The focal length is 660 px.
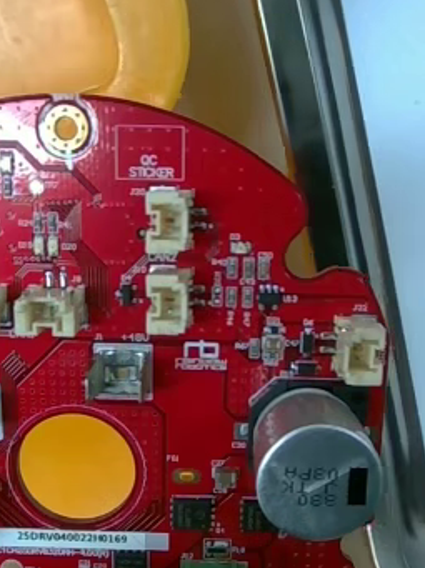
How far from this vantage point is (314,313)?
3.85 inches

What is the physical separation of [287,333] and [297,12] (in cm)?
10.6

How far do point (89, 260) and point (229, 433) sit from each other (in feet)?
0.112

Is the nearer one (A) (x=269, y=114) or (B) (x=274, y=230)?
(B) (x=274, y=230)

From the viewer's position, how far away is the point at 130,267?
0.315 feet

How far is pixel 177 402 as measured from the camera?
10.0cm

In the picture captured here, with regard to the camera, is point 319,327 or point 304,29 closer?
point 319,327

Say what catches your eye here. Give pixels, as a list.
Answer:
- round red circuit board (100, 367)

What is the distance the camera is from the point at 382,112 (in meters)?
0.202

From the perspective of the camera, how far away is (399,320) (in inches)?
8.66

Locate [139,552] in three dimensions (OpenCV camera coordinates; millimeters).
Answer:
(-12, 44, 106)

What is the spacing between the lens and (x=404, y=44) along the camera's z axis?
197 millimetres

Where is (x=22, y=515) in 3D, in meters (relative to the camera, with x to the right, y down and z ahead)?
(-0.031, 0.038, 0.105)

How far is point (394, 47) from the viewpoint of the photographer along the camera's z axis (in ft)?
0.648

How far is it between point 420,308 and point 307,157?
0.237 ft

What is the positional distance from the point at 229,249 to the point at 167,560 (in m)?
0.053

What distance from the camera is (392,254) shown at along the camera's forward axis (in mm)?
214

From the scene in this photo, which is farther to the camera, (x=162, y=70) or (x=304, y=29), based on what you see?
(x=304, y=29)
